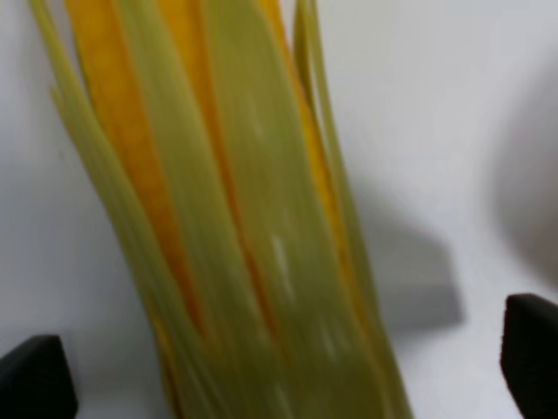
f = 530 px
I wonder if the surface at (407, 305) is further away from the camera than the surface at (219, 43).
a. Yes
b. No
a

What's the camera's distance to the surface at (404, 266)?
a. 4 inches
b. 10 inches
a

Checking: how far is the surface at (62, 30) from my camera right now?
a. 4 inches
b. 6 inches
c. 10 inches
a

